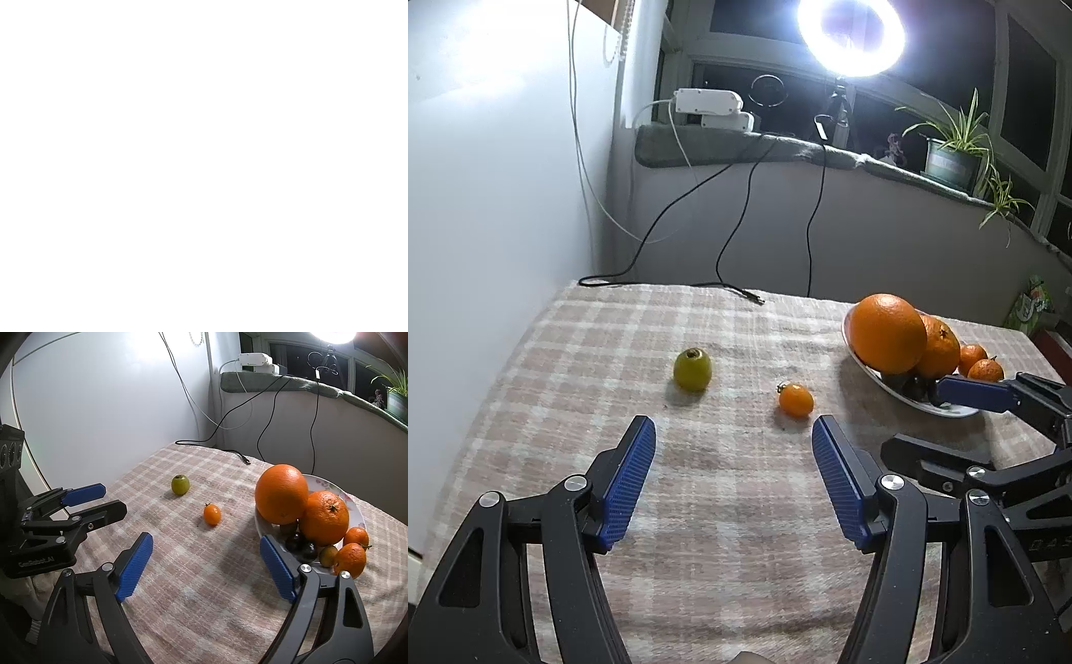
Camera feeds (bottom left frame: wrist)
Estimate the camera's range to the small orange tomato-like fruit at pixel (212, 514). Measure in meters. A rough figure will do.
0.21 m

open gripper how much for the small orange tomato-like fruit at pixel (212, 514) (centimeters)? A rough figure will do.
3 cm

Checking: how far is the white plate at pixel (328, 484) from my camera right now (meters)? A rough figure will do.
0.20 m

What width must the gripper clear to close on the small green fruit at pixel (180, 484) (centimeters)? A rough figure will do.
3 cm

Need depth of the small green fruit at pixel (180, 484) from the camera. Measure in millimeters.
264 mm

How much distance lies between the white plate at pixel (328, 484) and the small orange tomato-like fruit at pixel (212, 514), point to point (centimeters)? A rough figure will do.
20 cm

